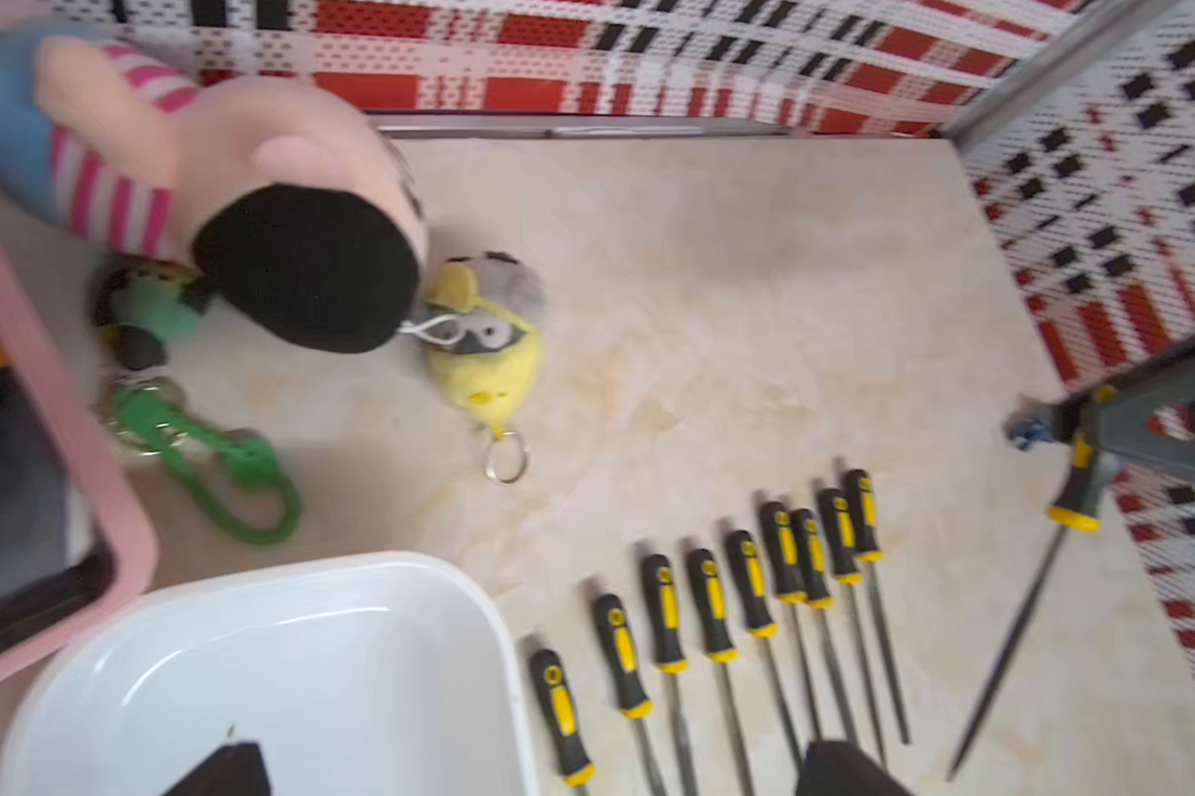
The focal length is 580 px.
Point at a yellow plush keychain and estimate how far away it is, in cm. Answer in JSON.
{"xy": [485, 299], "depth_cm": 28.8}
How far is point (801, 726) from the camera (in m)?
0.36
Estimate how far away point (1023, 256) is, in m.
0.66
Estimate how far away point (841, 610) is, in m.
0.40
